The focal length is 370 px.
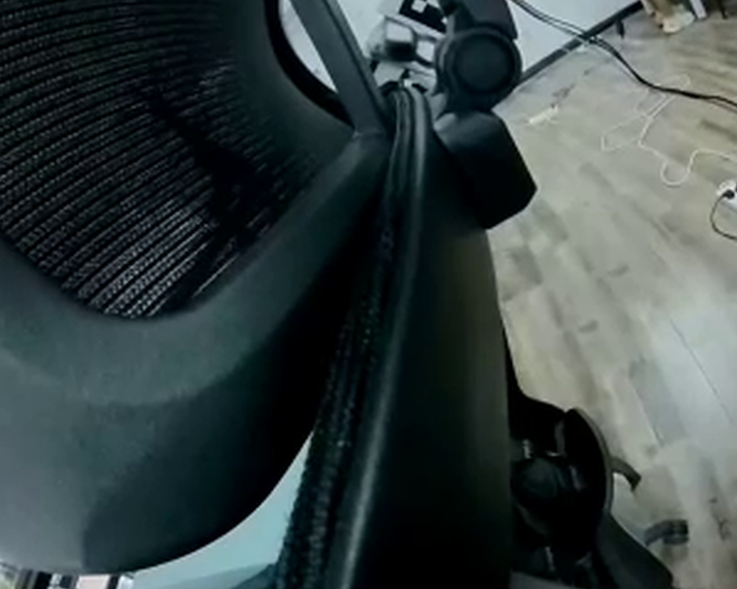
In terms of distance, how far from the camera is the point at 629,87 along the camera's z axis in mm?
2349

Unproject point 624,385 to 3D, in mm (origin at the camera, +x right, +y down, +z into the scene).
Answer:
(854, 264, 1077)

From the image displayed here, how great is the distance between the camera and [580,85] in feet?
9.537

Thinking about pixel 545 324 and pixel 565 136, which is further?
pixel 565 136

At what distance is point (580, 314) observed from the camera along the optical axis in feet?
4.671

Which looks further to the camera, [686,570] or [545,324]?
[545,324]

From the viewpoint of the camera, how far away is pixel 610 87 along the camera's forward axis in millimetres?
2534

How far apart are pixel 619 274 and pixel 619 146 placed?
3.550 feet

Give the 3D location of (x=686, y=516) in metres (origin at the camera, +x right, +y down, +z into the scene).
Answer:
(0.834, 0.515, 0.674)

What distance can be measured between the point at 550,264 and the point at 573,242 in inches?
6.50

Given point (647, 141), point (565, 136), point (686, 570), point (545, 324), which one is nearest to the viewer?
point (686, 570)

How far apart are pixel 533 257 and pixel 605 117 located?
1.363 meters

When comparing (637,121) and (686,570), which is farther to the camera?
(637,121)

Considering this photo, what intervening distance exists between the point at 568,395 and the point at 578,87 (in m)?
2.932

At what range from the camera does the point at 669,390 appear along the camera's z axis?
956mm

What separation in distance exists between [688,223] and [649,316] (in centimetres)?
51.2

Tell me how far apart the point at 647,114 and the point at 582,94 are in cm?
87.4

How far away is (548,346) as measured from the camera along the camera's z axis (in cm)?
142.1

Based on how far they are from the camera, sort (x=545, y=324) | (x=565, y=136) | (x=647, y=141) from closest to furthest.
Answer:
(x=545, y=324), (x=647, y=141), (x=565, y=136)

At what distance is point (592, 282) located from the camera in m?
1.496

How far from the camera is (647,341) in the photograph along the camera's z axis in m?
1.131

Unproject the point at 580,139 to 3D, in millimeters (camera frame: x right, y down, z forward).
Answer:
(1398, -1093, 2345)

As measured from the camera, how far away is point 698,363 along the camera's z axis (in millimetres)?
946
